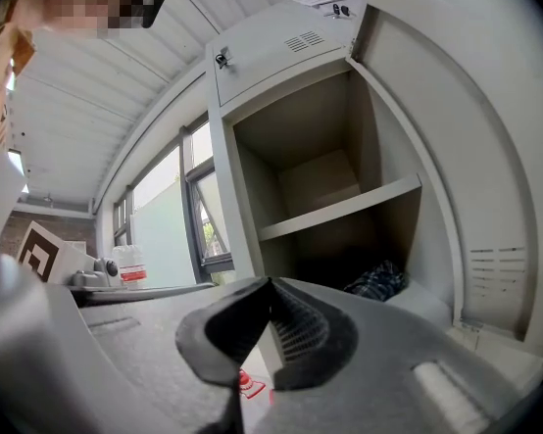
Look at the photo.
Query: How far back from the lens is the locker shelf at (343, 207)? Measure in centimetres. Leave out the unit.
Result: 20.6
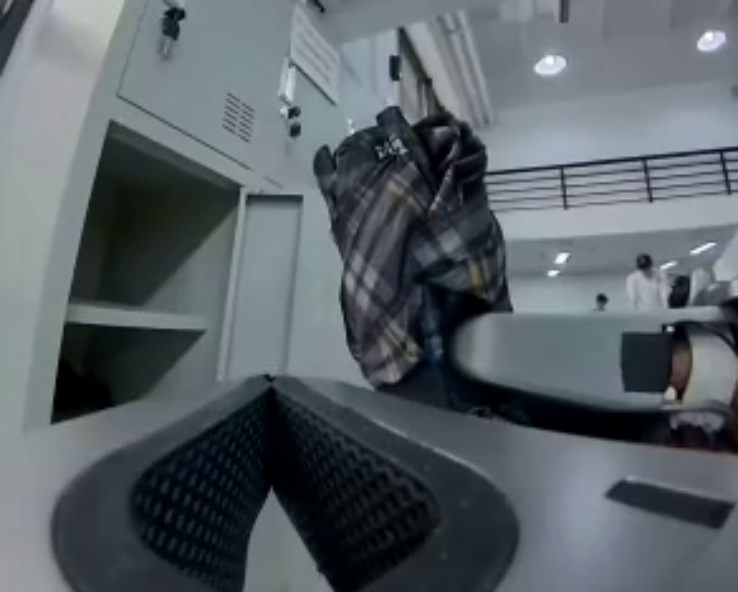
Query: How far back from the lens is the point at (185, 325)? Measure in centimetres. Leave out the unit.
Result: 52.9
